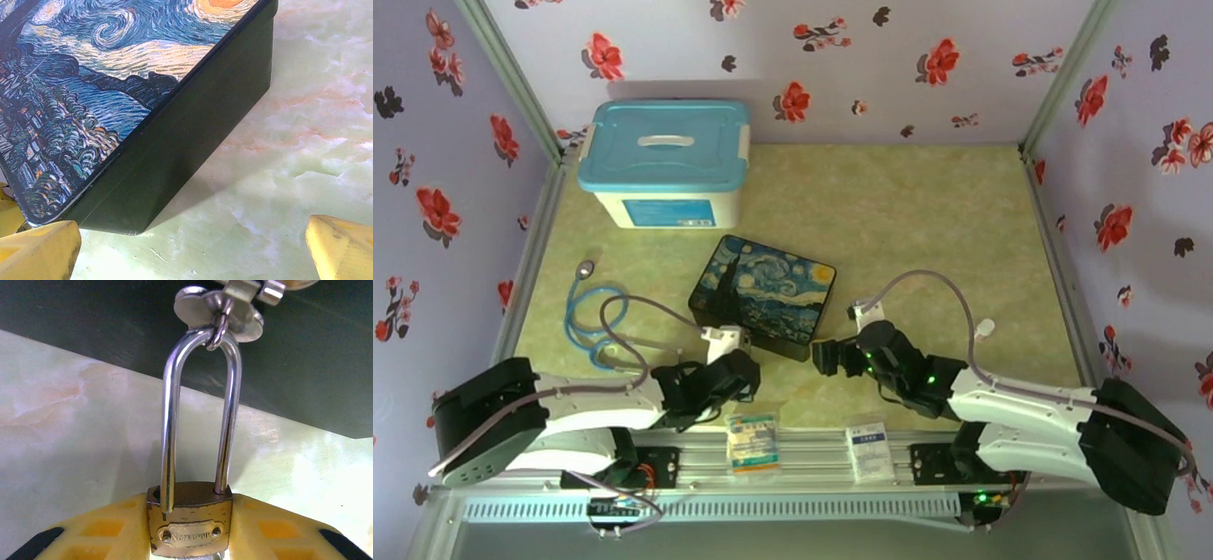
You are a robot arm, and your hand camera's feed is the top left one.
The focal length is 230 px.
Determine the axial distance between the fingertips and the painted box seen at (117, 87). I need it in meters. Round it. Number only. 0.05
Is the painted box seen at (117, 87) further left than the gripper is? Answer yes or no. yes
